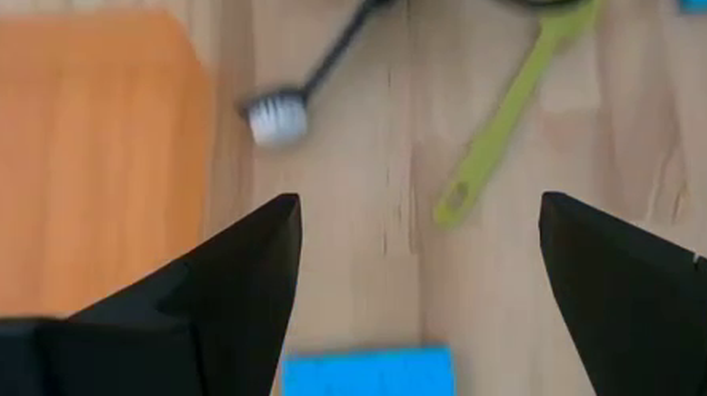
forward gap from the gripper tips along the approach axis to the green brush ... 27.2 centimeters.
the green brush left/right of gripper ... Right.
